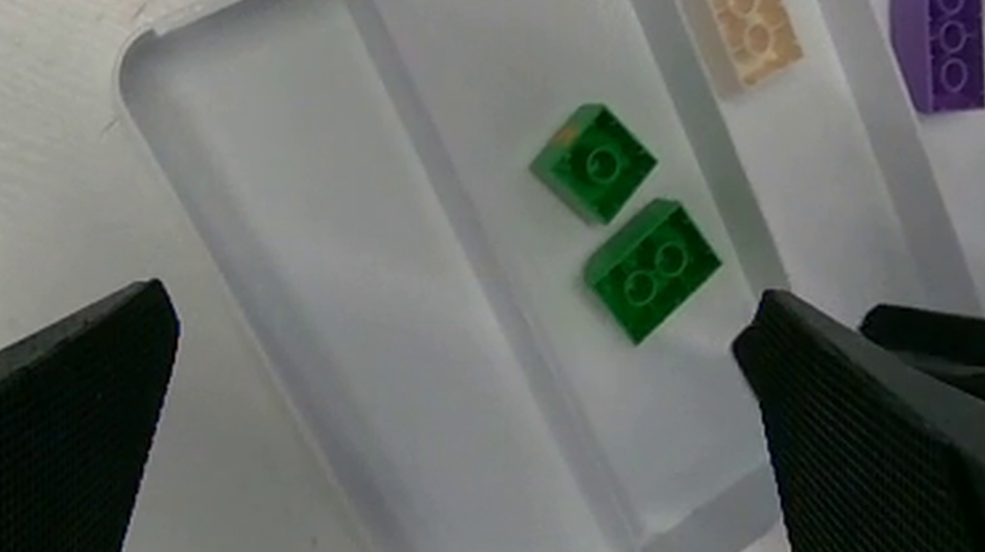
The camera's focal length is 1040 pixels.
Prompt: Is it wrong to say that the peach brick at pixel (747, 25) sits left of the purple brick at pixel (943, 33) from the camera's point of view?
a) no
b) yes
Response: a

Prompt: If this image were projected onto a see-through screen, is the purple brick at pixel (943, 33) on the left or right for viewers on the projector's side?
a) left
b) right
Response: b

